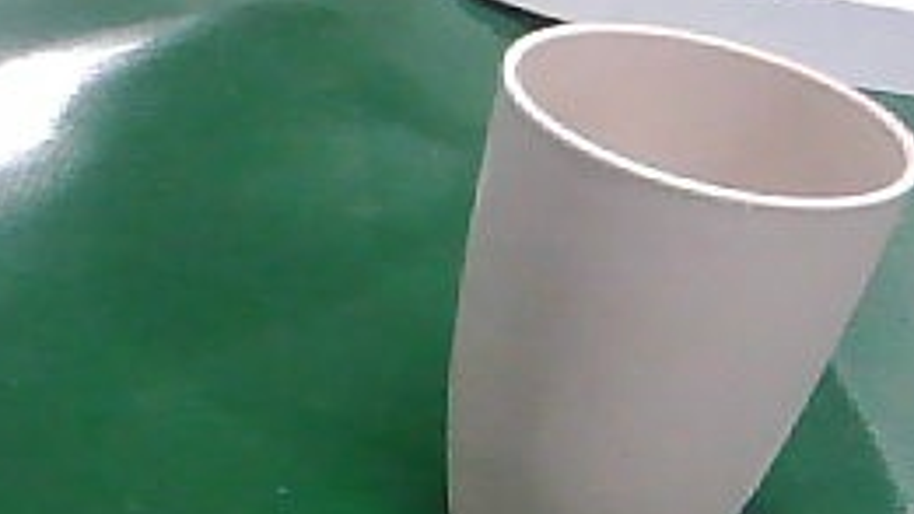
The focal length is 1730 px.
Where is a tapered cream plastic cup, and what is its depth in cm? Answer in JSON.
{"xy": [684, 309], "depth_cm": 29.8}
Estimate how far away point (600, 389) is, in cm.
31.5
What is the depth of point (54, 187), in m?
0.477
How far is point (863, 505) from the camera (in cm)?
40.8
